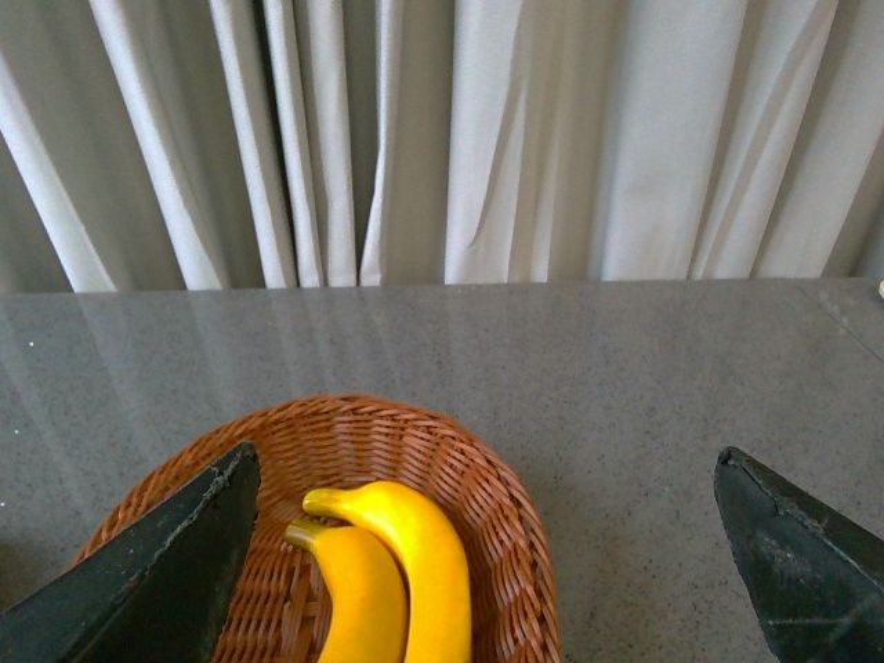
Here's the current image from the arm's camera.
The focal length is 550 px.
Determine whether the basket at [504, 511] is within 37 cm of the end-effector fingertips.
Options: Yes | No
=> Yes
